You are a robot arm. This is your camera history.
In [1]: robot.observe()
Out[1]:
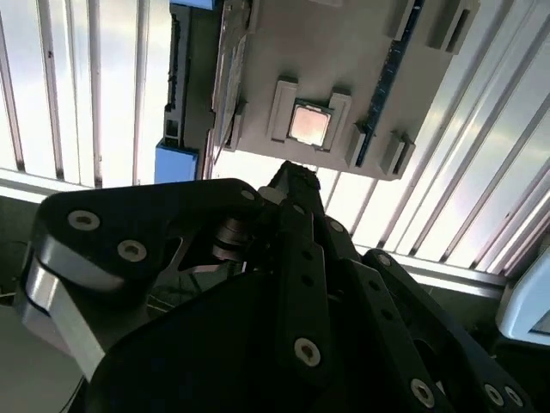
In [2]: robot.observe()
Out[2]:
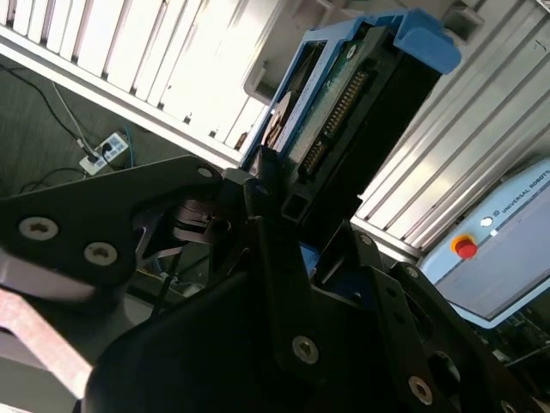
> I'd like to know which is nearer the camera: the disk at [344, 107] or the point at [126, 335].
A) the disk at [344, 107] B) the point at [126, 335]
B) the point at [126, 335]
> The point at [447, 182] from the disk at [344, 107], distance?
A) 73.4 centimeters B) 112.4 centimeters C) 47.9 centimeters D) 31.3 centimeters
C) 47.9 centimeters
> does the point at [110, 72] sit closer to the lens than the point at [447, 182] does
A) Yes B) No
A) Yes
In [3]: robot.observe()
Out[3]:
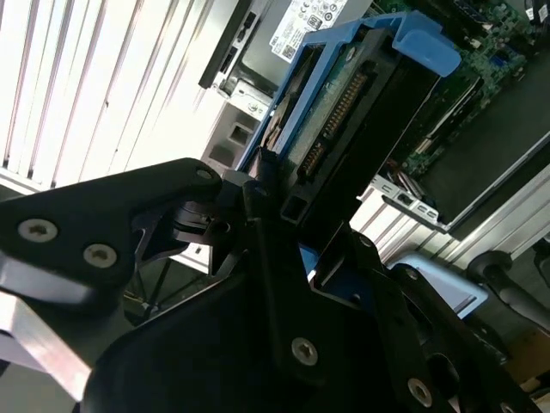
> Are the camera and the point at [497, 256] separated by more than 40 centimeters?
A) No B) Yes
B) Yes
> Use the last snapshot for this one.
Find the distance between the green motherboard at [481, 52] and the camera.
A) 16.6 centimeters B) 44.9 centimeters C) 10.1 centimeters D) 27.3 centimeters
B) 44.9 centimeters
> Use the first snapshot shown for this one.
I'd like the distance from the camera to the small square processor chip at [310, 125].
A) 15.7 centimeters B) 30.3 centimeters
B) 30.3 centimeters
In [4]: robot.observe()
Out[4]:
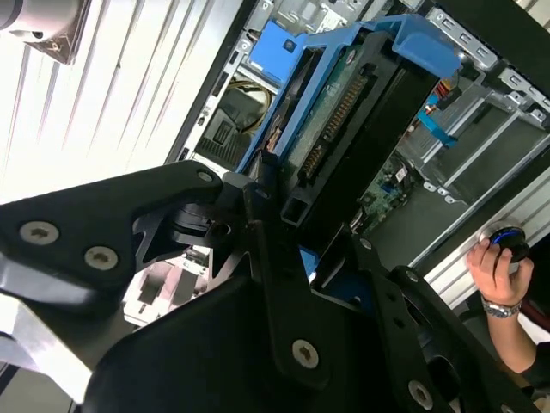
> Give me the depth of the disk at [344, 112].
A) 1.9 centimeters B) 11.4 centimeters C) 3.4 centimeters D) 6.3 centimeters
B) 11.4 centimeters
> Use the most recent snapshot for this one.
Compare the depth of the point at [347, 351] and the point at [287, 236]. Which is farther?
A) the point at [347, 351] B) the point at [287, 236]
B) the point at [287, 236]
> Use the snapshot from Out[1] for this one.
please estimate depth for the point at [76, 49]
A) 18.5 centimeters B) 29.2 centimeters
B) 29.2 centimeters
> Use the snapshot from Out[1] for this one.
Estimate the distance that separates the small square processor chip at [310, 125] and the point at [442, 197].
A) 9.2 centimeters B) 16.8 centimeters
B) 16.8 centimeters
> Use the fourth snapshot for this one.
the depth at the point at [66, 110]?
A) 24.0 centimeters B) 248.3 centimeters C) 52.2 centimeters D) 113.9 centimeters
C) 52.2 centimeters
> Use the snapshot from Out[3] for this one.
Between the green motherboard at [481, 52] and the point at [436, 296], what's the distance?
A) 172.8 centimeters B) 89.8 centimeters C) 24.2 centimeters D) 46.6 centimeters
D) 46.6 centimeters
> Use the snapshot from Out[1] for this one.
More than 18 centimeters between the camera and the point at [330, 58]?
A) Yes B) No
A) Yes
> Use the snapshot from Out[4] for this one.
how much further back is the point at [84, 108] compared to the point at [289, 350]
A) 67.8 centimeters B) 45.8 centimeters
B) 45.8 centimeters
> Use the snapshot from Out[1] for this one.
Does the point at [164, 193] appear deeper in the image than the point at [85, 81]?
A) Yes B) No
B) No
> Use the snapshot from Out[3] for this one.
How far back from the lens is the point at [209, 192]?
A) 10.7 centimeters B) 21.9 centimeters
A) 10.7 centimeters
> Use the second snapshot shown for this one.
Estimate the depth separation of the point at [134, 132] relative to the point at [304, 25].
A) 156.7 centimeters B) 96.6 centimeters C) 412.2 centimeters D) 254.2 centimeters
B) 96.6 centimeters
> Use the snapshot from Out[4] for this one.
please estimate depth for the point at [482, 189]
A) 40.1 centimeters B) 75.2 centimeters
A) 40.1 centimeters
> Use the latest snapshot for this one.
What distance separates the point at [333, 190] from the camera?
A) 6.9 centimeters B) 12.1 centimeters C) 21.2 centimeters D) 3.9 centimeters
B) 12.1 centimeters
